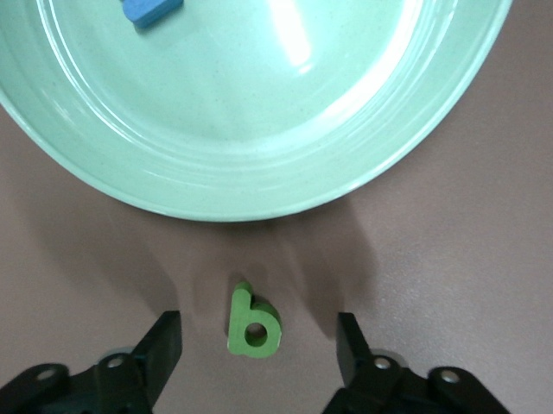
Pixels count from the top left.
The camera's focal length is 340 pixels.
What's the distance to the green plate at (x=259, y=172) from the camera position, in millimeters? Leave out the unit. Answer: 136
please estimate depth for the point at (x=111, y=66)
(Unit: millimeters) Leave out the unit. Answer: 140
From the camera's point of view, is the point at (x=174, y=109) more than 300mm away? Answer: No
From the camera, how far is the point at (x=521, y=249), in millimeters? Leave out the unit. Answer: 144
What's the distance between the green plate at (x=259, y=172) and the point at (x=218, y=209), in millimeters? Leave out the unit. Answer: 24
For the point at (x=497, y=392) and the point at (x=218, y=209), whose distance to the camera is larger? Answer: point at (x=497, y=392)
